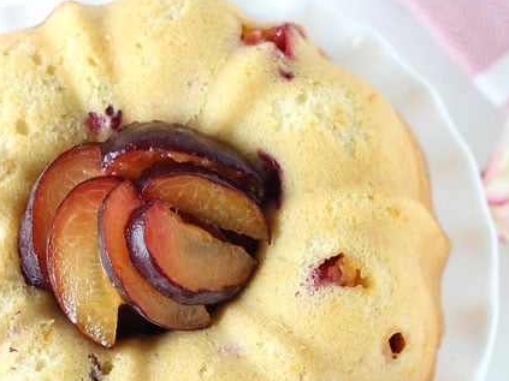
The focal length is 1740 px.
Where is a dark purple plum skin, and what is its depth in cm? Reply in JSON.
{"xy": [183, 148], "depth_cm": 53.6}
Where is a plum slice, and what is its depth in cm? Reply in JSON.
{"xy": [83, 262], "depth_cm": 52.4}
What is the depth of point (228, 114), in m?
0.560
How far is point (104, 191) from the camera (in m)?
0.525
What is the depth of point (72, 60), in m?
0.567
